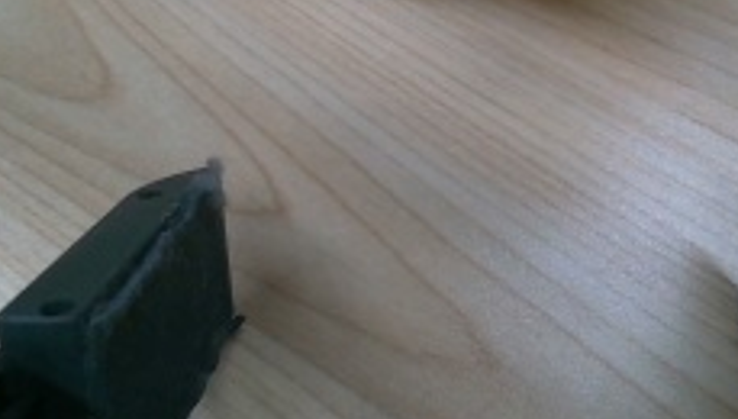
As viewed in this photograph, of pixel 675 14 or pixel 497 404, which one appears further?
pixel 675 14

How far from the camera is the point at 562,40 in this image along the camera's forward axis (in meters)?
0.13

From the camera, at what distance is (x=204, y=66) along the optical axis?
0.13 metres

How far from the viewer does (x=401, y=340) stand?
0.11m

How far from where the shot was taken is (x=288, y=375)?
0.352 ft

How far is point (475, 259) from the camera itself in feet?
0.37

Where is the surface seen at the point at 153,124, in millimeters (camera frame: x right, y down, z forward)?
(-38, -15, 127)

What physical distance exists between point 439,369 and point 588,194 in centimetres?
3.7

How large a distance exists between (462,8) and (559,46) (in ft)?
0.07

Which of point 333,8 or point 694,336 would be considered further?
point 333,8

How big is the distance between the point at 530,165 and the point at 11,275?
0.284 ft

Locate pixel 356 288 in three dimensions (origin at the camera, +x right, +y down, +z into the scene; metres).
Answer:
(-0.002, 0.012, 0.111)

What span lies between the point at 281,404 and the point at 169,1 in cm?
8.0

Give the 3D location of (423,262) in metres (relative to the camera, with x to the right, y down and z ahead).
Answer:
(0.009, 0.008, 0.112)

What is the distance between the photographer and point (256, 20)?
134 millimetres

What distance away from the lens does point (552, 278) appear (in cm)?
10.9

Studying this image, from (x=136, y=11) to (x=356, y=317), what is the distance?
0.08 meters

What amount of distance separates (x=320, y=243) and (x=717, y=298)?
0.06 meters

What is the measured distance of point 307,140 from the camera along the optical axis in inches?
4.83

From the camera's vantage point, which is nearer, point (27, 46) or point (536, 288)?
point (536, 288)

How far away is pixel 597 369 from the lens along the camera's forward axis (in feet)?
0.34
